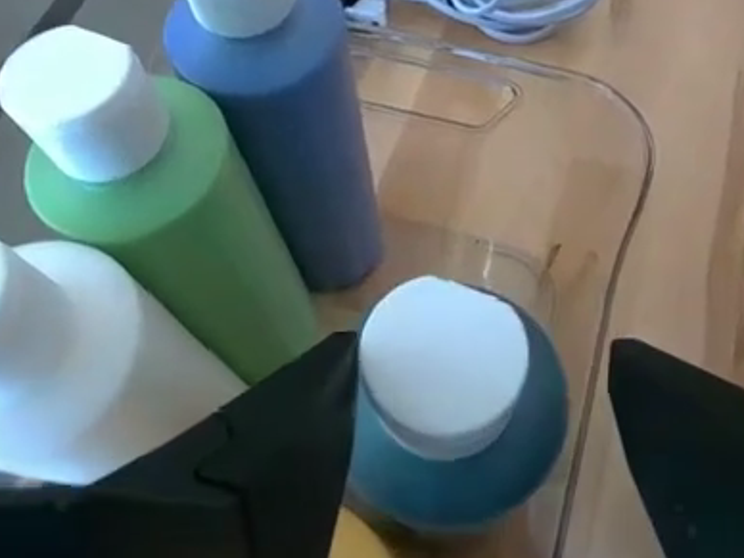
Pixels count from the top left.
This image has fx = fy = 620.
[INFO] TCP vertical move in camera frame for the small purple paint bottle @ (255, 27): up
[INFO] distance, fingertips to the white bottle @ (54, 372) (centimeters): 8.5
[INFO] the green bottle @ (140, 186) from gripper fingertips (centimeters): 9.0
[INFO] the small purple paint bottle @ (255, 27) camera distance (centimeters): 15.6
[INFO] the small purple paint bottle @ (255, 27) sideways distance from gripper (centimeters): left 5.4
